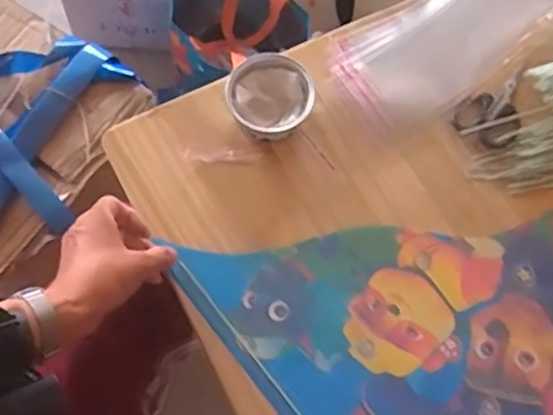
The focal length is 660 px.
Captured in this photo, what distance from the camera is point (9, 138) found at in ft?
2.85

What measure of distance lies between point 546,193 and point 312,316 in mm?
269

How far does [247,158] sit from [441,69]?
0.22m

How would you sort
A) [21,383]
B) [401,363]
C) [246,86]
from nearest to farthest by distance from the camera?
[21,383] < [401,363] < [246,86]

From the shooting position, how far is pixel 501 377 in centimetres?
60.4

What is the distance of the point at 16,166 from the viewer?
865mm

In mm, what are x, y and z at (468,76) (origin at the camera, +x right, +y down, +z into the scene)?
(191, -131, 698)

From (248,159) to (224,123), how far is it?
43mm

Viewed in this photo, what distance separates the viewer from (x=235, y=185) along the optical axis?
65.3 cm

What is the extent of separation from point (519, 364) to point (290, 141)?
29.8 cm

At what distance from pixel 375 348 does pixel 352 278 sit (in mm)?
68

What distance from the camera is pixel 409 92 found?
69.9cm

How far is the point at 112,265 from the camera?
51.4 centimetres

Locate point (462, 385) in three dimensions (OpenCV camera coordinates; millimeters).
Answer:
(167, 161, 599)

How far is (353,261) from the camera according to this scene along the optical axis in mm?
630

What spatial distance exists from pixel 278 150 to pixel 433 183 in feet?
0.51

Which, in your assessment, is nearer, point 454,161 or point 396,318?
point 396,318

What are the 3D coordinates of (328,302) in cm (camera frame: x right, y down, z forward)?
(4.8, 8.8, 61.6)

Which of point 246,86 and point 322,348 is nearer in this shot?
point 322,348

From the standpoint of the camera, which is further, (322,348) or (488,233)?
(488,233)

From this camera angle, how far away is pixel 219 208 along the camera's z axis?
2.129 feet

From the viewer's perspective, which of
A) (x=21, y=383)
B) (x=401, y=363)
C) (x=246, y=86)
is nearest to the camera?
(x=21, y=383)

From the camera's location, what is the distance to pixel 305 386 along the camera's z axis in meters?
0.59
